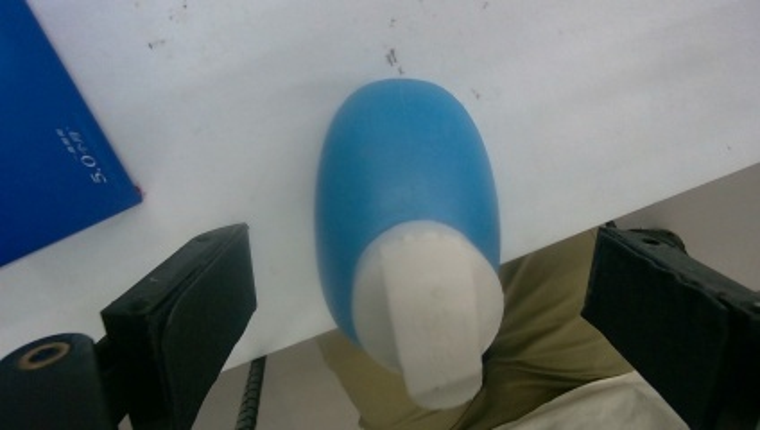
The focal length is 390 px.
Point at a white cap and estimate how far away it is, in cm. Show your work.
Location: (429, 296)
Edges: (370, 246), (479, 360)
Size in pixels = √((479 - 370)² + (360 - 246)²) = 158 px
Real size ≈ 3.2 cm
Distance = focal length · real size / size in pixels = 390 · 3.2 / 158 = 7.9 cm
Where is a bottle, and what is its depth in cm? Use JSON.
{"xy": [407, 208], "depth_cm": 9.1}
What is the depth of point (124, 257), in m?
0.268
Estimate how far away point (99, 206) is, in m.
0.219
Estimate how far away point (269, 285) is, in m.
0.282
